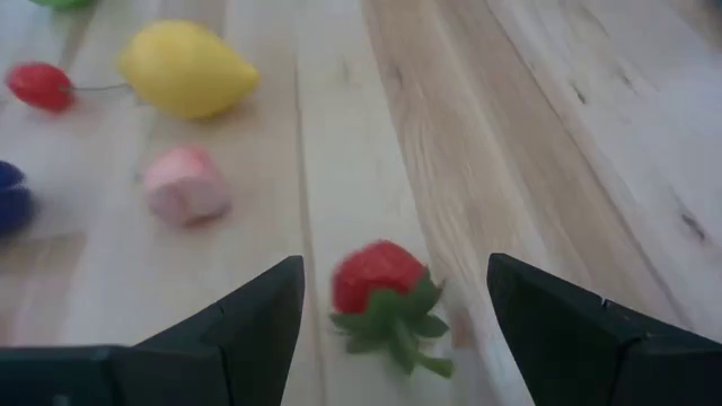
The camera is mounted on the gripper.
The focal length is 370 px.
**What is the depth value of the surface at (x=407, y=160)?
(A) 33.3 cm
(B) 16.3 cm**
(B) 16.3 cm

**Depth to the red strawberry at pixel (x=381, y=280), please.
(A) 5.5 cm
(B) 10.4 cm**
(B) 10.4 cm

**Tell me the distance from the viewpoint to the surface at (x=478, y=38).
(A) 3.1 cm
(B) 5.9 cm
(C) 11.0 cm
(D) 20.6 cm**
(D) 20.6 cm

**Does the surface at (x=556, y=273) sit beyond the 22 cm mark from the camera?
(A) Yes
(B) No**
(B) No

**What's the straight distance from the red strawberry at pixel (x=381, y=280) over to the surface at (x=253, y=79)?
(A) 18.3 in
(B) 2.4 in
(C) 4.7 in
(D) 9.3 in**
(C) 4.7 in

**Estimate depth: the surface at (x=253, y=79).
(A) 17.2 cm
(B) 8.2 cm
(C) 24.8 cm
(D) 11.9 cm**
(A) 17.2 cm

